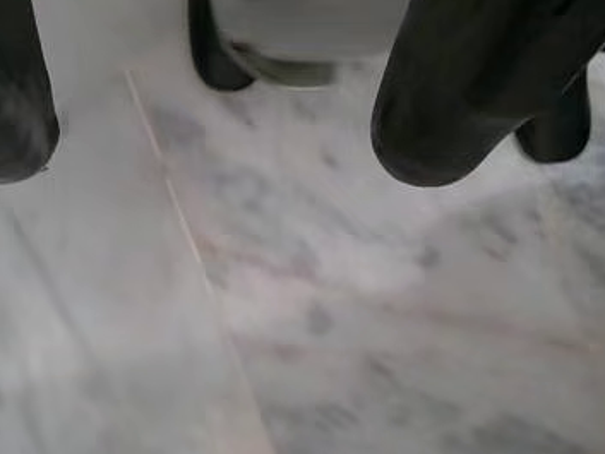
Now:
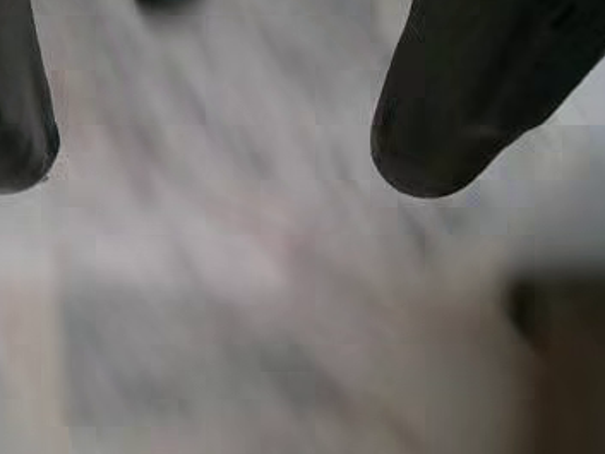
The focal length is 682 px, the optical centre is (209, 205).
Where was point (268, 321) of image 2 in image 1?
[478, 403]
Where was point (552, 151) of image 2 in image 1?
out of view
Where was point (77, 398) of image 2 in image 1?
out of view
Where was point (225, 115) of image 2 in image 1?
[371, 223]
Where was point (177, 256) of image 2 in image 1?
[371, 371]
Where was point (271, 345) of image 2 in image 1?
[489, 424]
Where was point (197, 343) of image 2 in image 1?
[418, 447]
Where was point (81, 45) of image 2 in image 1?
[214, 207]
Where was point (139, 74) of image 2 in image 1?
[277, 214]
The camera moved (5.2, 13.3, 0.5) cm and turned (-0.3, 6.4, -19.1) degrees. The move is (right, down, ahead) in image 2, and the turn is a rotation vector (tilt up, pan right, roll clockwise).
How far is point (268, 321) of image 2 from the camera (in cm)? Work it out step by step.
In image 1: (478, 403)
Lens distortion: small
Without the rotation = (478, 403) rotated by (0.3, -6.4, 19.1) degrees = (319, 455)
Disparity in y = 455 − 321 = 134 px
Pixels from centre = 455 − 205 = 250 px
Depth = (focal length × move down − pixels from centre × move ahead) ÷ disparity = (682 × 13.3 − 250 × 0.5) ÷ 134 = (9070.6 − 125) ÷ 134 = 8945.6 ÷ 134 = 66.8 cm
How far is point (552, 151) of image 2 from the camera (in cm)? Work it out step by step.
In image 1: out of view, so can't triangulate
Estimated depth ≈ 69.9 cm
